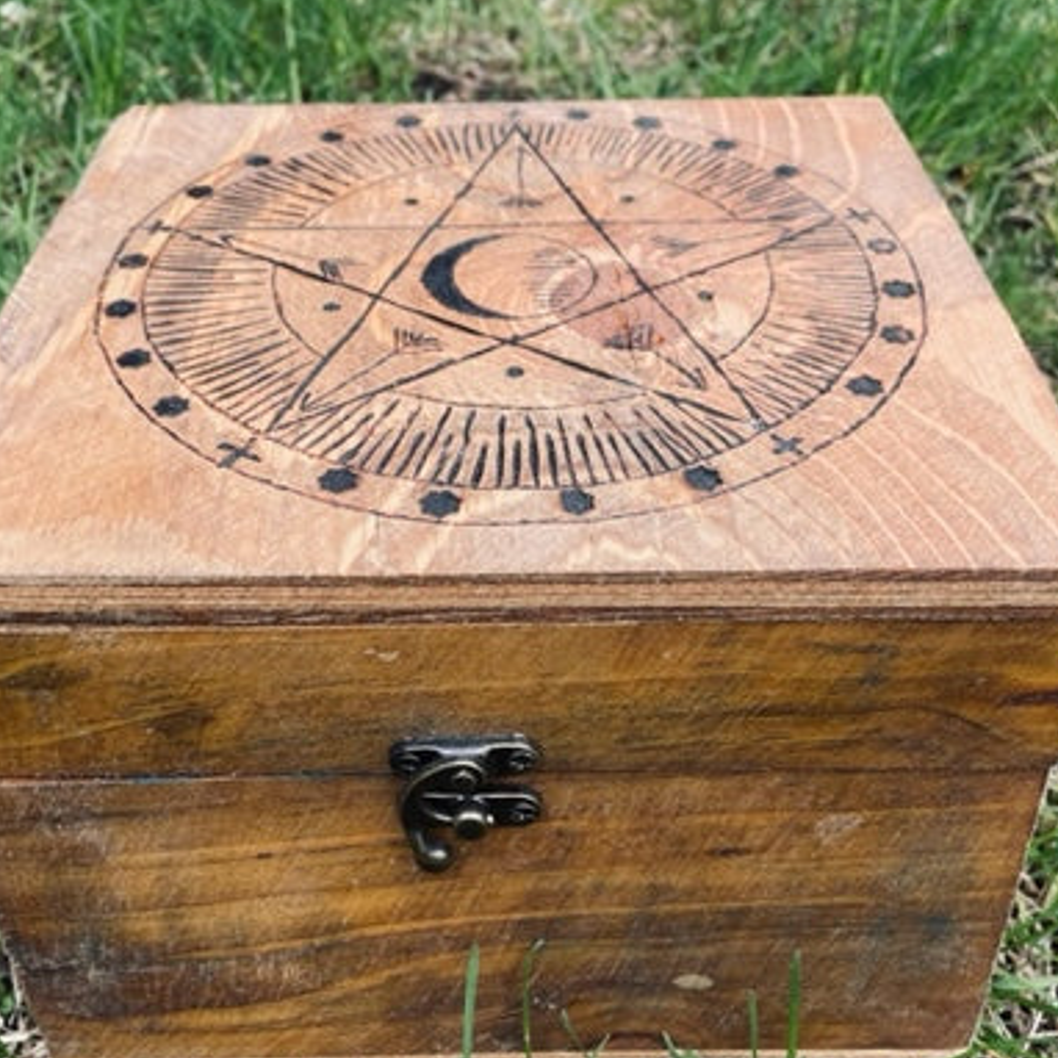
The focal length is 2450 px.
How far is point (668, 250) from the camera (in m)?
0.51
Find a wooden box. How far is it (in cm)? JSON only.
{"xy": [505, 596], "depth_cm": 42.4}
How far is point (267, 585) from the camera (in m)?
0.42
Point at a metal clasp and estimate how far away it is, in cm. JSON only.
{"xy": [461, 790], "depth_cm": 44.5}
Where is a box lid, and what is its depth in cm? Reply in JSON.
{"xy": [502, 386], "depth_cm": 46.6}
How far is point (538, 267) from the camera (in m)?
0.50
